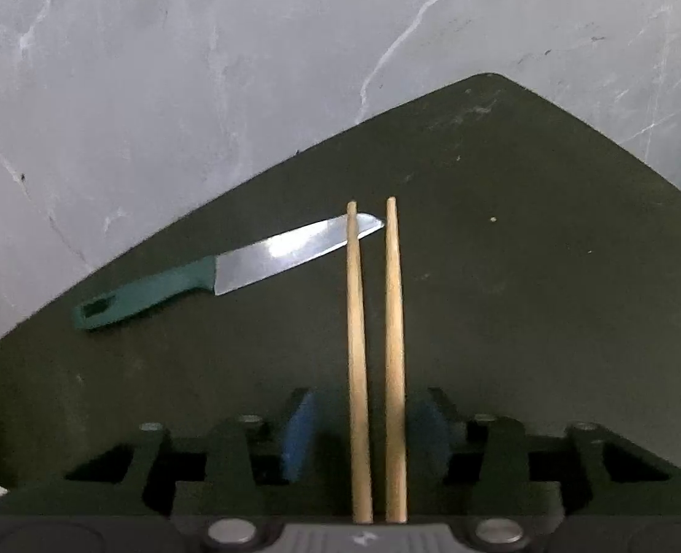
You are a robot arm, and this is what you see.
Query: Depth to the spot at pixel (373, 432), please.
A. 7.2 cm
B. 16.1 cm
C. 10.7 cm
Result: B
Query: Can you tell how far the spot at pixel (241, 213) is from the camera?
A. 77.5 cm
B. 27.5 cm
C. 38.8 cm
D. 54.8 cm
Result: B
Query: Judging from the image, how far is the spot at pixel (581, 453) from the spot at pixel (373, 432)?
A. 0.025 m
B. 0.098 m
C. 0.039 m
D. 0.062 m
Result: B
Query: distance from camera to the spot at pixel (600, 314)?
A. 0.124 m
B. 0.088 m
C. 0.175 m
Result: C
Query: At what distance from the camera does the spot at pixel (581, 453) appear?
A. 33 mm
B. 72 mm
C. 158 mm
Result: B
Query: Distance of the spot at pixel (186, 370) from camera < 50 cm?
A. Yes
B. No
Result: A
